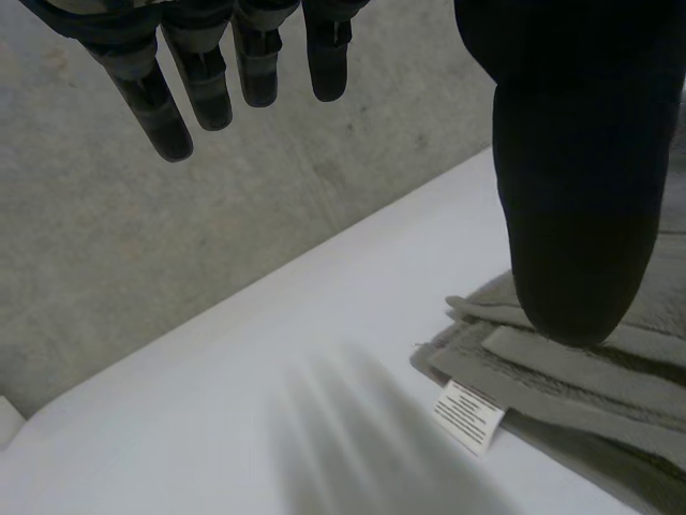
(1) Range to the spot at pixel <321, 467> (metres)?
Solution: approx. 0.275 m
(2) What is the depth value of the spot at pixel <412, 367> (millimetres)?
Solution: approx. 322 mm
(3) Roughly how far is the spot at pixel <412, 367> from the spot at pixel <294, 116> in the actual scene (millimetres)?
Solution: approx. 501 mm
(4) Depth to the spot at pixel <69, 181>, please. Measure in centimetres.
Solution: approx. 60.1 cm
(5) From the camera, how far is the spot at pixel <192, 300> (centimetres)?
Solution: approx. 68.7 cm
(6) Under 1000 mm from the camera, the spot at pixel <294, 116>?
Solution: yes
